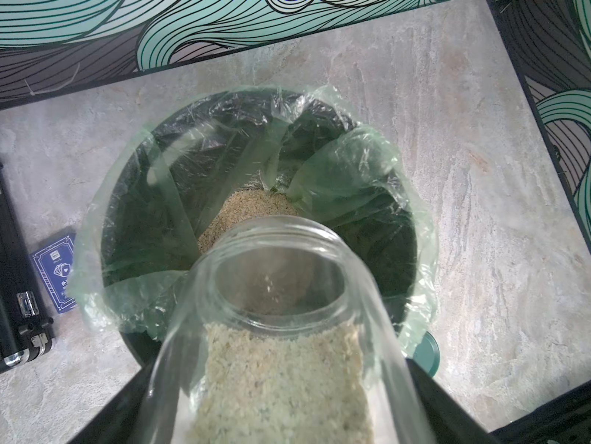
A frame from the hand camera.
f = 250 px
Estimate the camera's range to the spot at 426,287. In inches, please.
Its depth is about 6.3 in.
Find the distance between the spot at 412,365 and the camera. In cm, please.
Around 9.0 cm.
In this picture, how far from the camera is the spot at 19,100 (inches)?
Approximately 14.8 in.
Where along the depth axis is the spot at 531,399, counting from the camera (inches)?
17.3 in.
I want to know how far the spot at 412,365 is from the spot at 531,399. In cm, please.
approx 54.7 cm
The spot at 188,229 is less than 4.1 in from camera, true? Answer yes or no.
No
